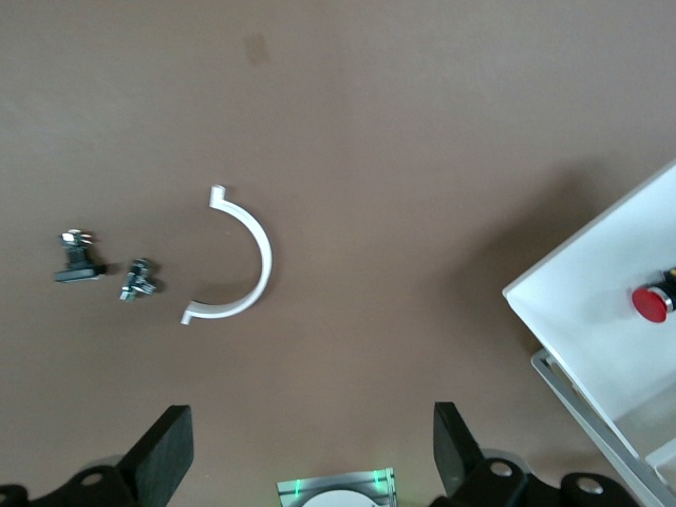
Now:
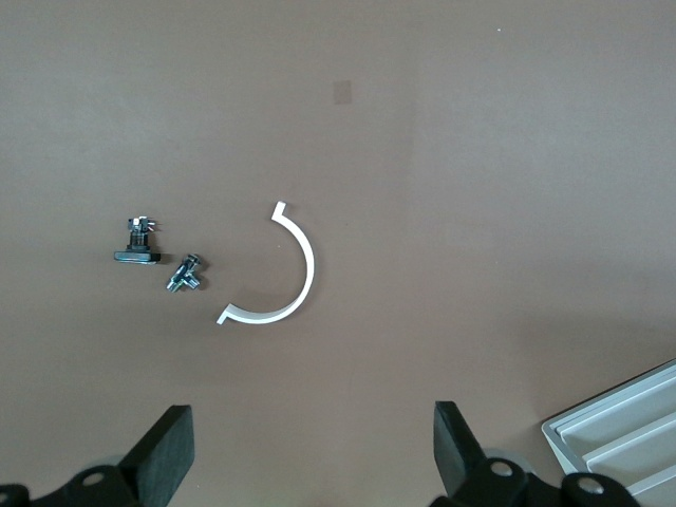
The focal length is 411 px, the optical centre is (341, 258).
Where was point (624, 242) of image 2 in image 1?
[592, 159]
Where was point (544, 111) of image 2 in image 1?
[486, 28]
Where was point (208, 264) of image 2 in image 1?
[158, 266]
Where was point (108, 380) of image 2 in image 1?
[89, 399]
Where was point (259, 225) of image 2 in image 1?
[201, 215]
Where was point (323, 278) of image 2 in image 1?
[282, 256]
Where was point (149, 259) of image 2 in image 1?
[93, 273]
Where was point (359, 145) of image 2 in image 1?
[288, 106]
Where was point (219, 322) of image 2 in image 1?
[184, 323]
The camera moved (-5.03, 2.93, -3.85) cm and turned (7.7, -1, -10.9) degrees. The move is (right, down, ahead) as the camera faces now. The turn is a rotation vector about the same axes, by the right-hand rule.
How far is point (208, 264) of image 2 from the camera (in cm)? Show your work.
Same point in image 1: (158, 266)
Lens distortion: small
With the camera's turn undone = (158, 266) rotated by (-7.7, 1, 10.9) degrees = (162, 287)
Shift in x = 162 - 208 = -46 px
Pixels from centre = 162 - 341 = -179 px
Depth = (focal length × move right - pixels from centre × move ahead) / shift = (411 × (-5.03) - (-179) × (-3.85)) / (-46) = (-2067.33 - 689.15) / (-46) = -2756.48 / (-46) = 59.9 cm
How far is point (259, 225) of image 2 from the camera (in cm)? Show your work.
Same point in image 1: (201, 215)
Lens distortion: small
With the camera's turn undone = (201, 215) rotated by (-7.7, 1, 10.9) degrees = (215, 246)
Shift in x = 215 - 259 = -44 px
Pixels from centre = 215 - 341 = -126 px
Depth = (focal length × move right - pixels from centre × move ahead) / shift = (411 × (-5.03) - (-126) × (-3.85)) / (-44) = (-2067.33 - 485.1) / (-44) = -2552.43 / (-44) = 58.0 cm
